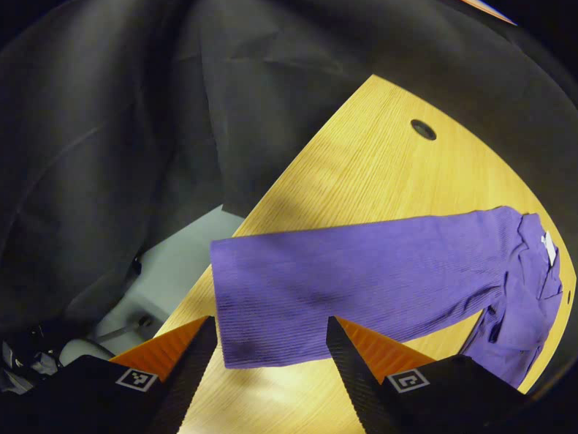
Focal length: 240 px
Query: Quick one: how much further out is the surface at (85,203) than the wooden table @ (361,170)?
Result: 16.7 centimeters.
Query: In this image, which is closer: the surface at (240,105) or the surface at (246,277)?
Result: The surface at (246,277).
Query: How far is the surface at (242,203) beyond the surface at (282,141) as seen from the camera?
Result: 36.1 centimeters.
Query: How much distance separates the camera from the surface at (278,350)?
Result: 15.3 centimeters.
Query: How far is the surface at (226,200) from me, looking through this camera?
Result: 107.0 centimeters.
Query: Please compute the straight-line distance between the surface at (85,203) and the surface at (240,105).
Result: 53.9 centimeters.
